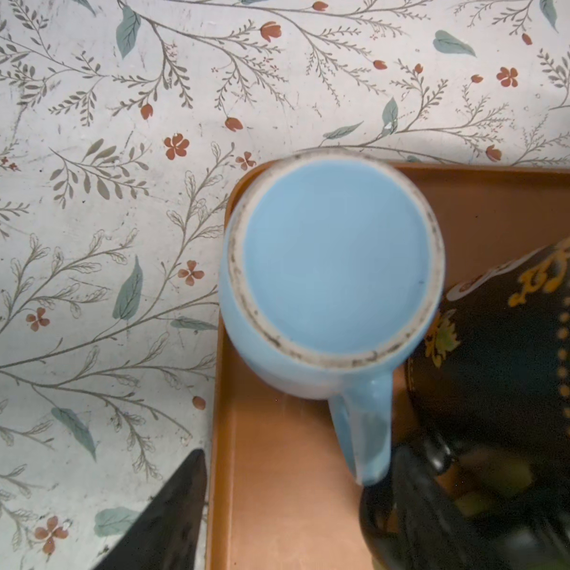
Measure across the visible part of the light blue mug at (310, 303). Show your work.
Physical size ≈ 5.4 cm
Endpoints: (220, 277), (421, 337)
Size in the image = √((421 − 220)² + (337 − 277)²) = 210 px
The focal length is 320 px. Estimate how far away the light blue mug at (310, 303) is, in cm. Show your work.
Distance from the camera = focal length × physical size / size in the image = 320 × 5.4 / 210 = 8.2 cm
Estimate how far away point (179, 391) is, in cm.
17.6
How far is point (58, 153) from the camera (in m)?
0.201
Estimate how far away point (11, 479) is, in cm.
16.4
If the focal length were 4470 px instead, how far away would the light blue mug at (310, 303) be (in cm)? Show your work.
Distance from the camera = focal length × physical size / size in the image = 4470 × 5.4 / 210 = 114.9 cm
